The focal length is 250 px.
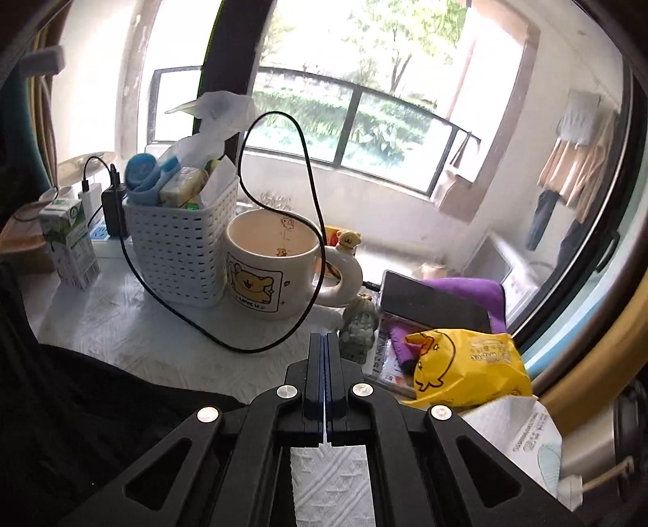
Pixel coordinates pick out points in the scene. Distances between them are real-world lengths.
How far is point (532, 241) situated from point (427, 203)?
86.0cm

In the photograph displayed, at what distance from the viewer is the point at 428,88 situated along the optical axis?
1266mm

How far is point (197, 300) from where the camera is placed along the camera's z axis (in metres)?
0.229

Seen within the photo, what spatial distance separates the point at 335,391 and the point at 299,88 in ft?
5.900

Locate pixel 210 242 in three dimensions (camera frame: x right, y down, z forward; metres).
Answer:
(-0.097, -0.030, 0.200)

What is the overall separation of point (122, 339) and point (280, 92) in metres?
1.739

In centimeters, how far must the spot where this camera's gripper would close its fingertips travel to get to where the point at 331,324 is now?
13.5

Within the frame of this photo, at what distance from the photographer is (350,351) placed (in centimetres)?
21.1

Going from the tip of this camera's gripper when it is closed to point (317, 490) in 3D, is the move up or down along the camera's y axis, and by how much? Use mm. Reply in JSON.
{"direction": "down", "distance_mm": 120}

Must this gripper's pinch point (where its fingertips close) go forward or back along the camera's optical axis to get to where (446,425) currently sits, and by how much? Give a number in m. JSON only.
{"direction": "back", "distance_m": 0.072}

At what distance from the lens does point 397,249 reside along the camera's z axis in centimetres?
200.1

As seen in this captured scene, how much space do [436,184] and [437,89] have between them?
0.762 meters

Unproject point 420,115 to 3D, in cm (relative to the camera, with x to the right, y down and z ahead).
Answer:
(70.5, -115.1, 140.0)

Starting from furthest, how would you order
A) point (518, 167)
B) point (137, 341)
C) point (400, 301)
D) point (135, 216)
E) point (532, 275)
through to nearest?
point (518, 167)
point (532, 275)
point (400, 301)
point (137, 341)
point (135, 216)

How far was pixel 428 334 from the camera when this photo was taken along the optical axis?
0.209 m

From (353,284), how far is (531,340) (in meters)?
0.675

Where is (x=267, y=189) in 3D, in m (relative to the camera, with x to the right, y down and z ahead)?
(-0.398, -0.647, 1.727)

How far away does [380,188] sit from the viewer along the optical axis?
1.724 m

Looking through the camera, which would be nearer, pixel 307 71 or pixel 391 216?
pixel 307 71

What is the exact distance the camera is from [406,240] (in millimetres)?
1942

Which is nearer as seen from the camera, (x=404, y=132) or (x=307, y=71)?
(x=307, y=71)

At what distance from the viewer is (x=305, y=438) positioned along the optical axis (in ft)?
0.215

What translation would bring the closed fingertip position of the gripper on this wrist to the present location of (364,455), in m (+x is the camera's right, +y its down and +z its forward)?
(0.033, 0.107, 0.032)

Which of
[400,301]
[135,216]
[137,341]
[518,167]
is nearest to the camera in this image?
[135,216]

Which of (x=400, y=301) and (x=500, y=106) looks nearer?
(x=400, y=301)

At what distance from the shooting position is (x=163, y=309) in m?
0.225

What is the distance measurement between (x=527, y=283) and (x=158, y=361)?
67.15 inches
